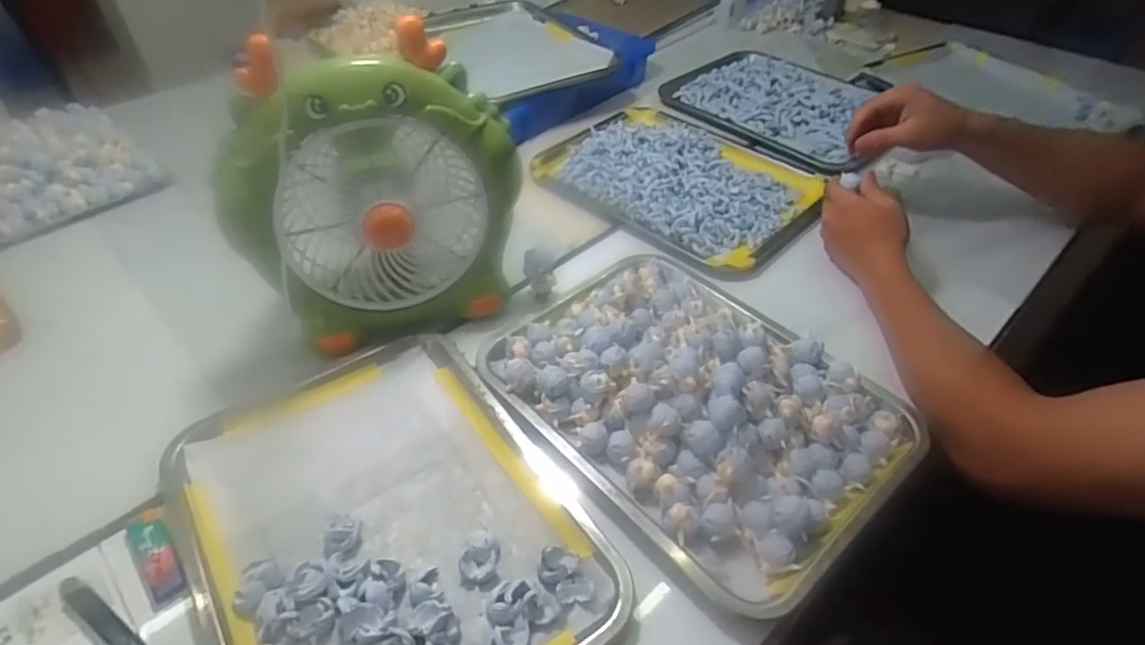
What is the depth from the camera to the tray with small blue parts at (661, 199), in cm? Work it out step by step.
Edges: (561, 141), (793, 236)
Physical span across the line of sight ≈ 33.8 cm
Span in the image = √((793 - 561)² + (236 - 141)²) = 251 px
Focal length ≈ 630 px
Depth = focal length · physical span / span in the image = 630 · 33.8 / 251 = 84.8 cm
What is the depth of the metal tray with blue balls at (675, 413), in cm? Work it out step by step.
Edges: (506, 326), (811, 588)
Physical span across the line of sight ≈ 36.2 cm
Span in the image = √((811 - 506)² + (588 - 326)²) = 402 px
Depth = focal length · physical span / span in the image = 630 · 36.2 / 402 = 56.7 cm
